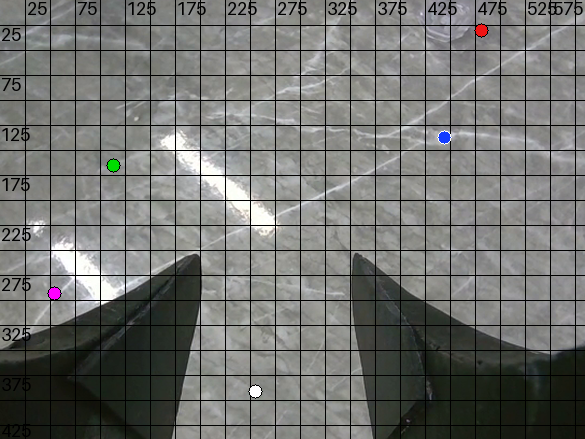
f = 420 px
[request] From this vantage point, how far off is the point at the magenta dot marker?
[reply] 14.0 inches
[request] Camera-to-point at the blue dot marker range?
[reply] 15.0 inches
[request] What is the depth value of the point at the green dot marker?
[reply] 15.0 inches
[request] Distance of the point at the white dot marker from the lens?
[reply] 13.2 inches
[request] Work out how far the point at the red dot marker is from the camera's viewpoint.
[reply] 16.0 inches
